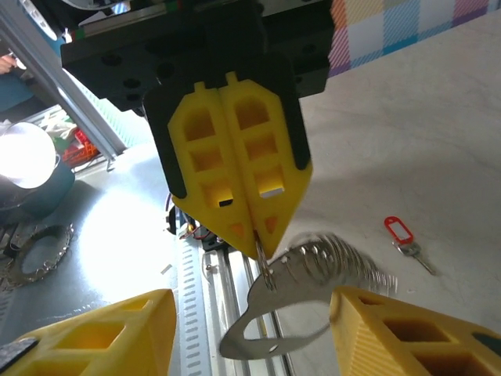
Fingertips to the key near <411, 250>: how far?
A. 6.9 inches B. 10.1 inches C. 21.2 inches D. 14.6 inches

D. 14.6 inches

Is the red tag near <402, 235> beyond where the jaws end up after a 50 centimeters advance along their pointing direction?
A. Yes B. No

B. No

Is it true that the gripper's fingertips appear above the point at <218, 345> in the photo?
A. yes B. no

A. yes

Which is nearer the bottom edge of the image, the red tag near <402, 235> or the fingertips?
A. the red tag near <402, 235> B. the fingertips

B. the fingertips

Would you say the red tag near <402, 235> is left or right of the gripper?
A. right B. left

A. right

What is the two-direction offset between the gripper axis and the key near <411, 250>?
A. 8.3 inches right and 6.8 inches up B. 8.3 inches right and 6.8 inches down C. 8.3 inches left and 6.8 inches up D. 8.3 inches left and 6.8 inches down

B. 8.3 inches right and 6.8 inches down

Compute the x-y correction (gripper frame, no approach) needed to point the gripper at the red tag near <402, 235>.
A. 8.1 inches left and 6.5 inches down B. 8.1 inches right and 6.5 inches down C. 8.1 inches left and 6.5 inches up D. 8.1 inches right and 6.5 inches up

B. 8.1 inches right and 6.5 inches down

